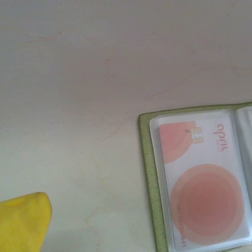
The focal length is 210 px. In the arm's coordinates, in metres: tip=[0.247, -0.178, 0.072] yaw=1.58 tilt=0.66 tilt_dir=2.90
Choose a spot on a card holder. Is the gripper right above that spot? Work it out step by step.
Card holder: pixel (146, 173)
Spot straight below the gripper: (138, 188)
Error right in the picture ≈ 0.005 m
Error up in the picture ≈ 0.011 m
Picture right, in the arm's axes = (cos(yaw), sin(yaw)) = (cos(1.58), sin(1.58)) = (-0.009, 1.000)
Picture up, in the arm's axes = (-sin(yaw), cos(yaw)) = (-1.000, -0.009)
Move = error right · picture right + error up · picture up = 0.005 · (-0.009, 1.000) + 0.011 · (-1.000, -0.009) = (-0.011, 0.005) m
New position = tip + move = (0.247, -0.178) + (-0.011, 0.005) = (0.236, -0.173) m
Distance to move = √((-0.011)² + 0.005²) = 0.012 m
Lined up (within 0.02 m)? 0.012 < 0.02, so yes
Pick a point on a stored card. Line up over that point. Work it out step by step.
Stored card: pixel (205, 181)
Spot straight below the gripper: (138, 188)
Error right in the picture ≈ 0.046 m
Error up in the picture ≈ 0.005 m
Picture right, in the arm's axes = (cos(yaw), sin(yaw)) = (cos(1.58), sin(1.58)) = (-0.009, 1.000)
Picture up, in the arm's axes = (-sin(yaw), cos(yaw)) = (-1.000, -0.009)
Move = error right · picture right + error up · picture up = 0.046 · (-0.009, 1.000) + 0.005 · (-1.000, -0.009) = (-0.005, 0.046) m
New position = tip + move = (0.247, -0.178) + (-0.005, 0.046) = (0.242, -0.132) m
Distance to move = √((-0.005)² + 0.046²) = 0.046 m
Lined up already (within 0.02 m)? 0.046 ≥ 0.02, so no
